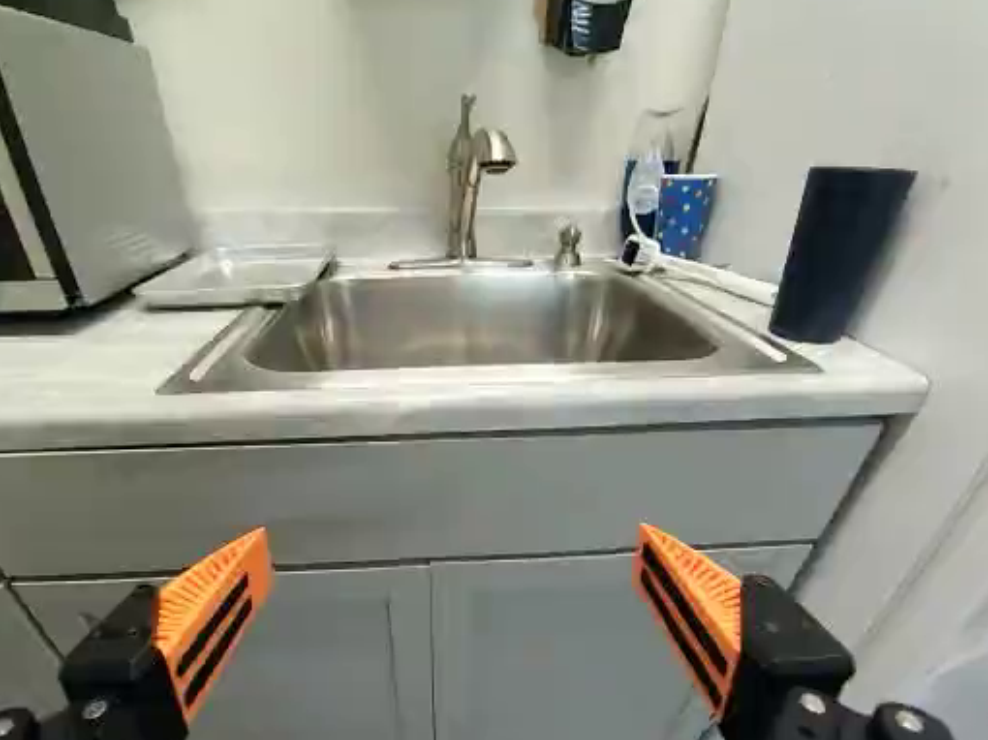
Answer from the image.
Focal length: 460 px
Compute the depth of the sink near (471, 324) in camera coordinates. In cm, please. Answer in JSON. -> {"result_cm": 84.3}
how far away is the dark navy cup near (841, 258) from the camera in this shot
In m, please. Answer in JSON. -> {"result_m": 0.458}
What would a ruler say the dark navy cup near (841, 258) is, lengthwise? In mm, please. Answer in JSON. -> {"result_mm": 170}
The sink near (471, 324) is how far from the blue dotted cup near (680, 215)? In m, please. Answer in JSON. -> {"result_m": 0.384}
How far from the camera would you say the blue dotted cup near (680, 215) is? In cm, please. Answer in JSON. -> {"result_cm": 75.4}
